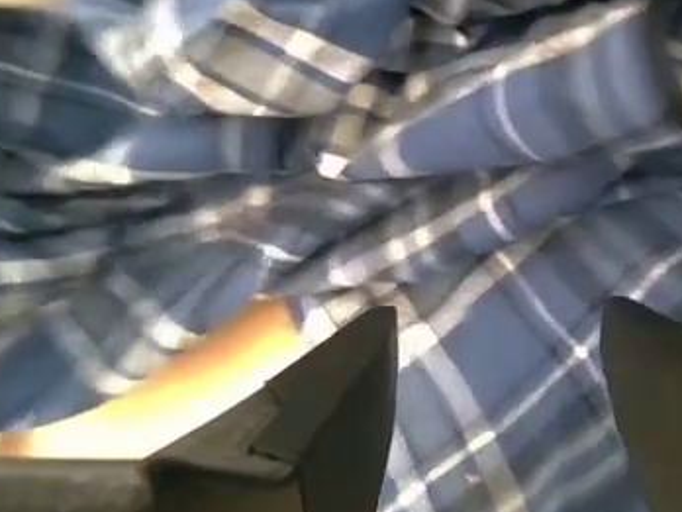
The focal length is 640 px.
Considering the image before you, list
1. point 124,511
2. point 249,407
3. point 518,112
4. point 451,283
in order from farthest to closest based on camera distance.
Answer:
point 451,283 > point 518,112 > point 249,407 > point 124,511

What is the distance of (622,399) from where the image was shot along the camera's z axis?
3.60 inches

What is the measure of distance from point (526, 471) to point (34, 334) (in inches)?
4.59

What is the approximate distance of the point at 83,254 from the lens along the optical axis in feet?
0.530

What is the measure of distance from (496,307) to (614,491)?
4.3 cm

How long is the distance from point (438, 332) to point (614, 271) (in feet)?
0.136

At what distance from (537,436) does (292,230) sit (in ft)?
0.227

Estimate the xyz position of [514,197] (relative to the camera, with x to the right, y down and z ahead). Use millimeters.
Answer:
(35, -12, 125)

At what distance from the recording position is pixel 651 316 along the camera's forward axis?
0.092 metres

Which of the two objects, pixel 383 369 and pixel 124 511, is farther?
pixel 383 369

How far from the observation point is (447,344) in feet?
0.464

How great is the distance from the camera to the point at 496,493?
0.126 meters

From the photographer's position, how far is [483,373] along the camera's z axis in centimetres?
13.4

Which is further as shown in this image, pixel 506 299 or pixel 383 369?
pixel 506 299

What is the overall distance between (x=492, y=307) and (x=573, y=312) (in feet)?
0.057

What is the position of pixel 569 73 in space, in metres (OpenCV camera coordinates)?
(0.037, -0.029, 0.097)

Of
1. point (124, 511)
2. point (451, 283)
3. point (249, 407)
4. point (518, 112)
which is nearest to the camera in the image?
point (124, 511)

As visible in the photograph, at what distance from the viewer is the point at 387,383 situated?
9.2 centimetres

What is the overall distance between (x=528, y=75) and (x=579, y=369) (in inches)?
2.42

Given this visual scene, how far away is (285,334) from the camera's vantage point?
176 mm

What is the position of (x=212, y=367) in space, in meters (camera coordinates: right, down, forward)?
(-0.035, 0.031, 0.187)

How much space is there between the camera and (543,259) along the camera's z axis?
0.134m

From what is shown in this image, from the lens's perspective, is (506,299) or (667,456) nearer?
(667,456)
